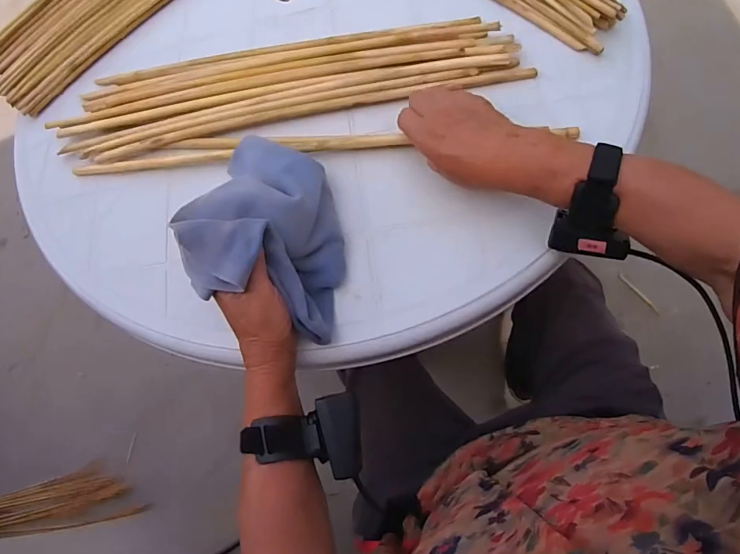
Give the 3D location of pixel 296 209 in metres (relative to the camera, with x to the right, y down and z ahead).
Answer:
(-0.060, -0.054, 0.387)

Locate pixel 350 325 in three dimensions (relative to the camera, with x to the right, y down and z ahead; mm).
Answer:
(-16, 43, 422)

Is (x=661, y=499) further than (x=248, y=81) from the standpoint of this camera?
No

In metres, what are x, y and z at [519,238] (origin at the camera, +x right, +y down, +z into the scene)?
(0.135, -0.032, 0.422)

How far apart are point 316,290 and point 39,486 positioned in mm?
1312

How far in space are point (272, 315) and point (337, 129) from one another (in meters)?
0.209

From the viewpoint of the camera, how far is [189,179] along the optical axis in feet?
1.533

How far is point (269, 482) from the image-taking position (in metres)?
0.336

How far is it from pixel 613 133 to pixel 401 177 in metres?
0.223

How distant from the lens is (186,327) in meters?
0.447

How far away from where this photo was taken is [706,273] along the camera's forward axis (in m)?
0.292

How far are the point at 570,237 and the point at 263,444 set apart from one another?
29.5 cm

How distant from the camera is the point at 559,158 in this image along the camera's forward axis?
1.119ft

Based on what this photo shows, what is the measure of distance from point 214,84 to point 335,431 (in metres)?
0.381

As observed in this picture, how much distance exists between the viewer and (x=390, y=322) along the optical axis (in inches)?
16.51

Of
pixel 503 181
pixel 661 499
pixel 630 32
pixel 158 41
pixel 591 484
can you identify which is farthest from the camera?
pixel 158 41

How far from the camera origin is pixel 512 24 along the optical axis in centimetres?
47.4

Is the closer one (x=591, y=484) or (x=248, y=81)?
(x=591, y=484)

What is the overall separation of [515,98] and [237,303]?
330 mm

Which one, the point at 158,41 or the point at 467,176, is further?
the point at 158,41

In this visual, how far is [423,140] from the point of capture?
0.397 metres

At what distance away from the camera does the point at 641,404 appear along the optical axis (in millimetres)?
505

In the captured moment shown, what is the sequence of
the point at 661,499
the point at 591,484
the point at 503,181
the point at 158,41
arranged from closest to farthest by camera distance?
the point at 661,499
the point at 591,484
the point at 503,181
the point at 158,41
